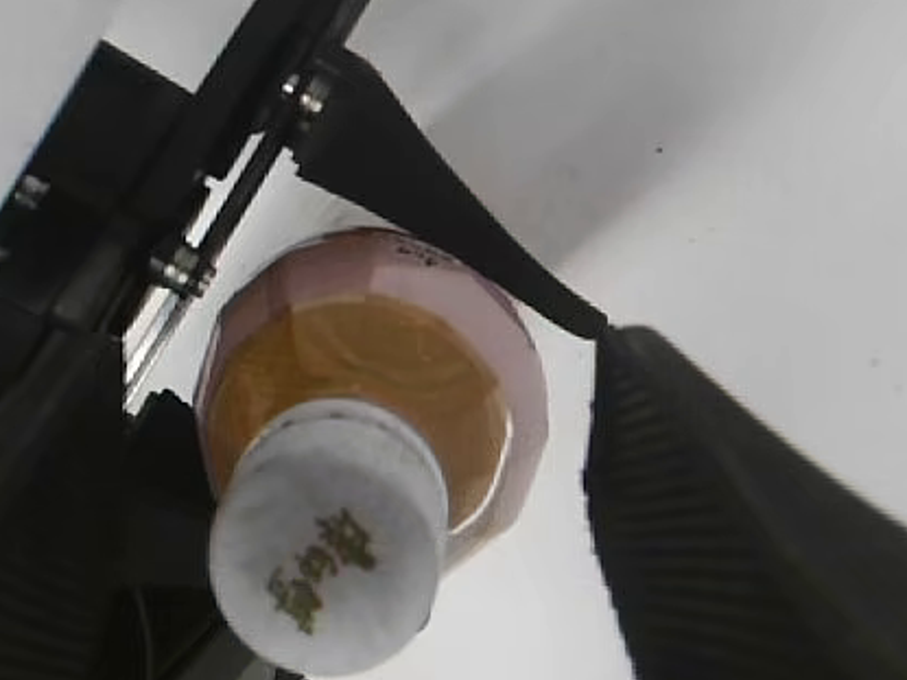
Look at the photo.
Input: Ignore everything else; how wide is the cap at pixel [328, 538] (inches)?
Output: 1.1
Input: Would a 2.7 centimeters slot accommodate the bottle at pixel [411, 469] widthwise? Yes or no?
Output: No
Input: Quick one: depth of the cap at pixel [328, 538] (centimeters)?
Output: 13.3
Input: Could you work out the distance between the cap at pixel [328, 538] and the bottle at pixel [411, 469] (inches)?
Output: 0.5
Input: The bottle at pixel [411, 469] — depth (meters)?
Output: 0.137
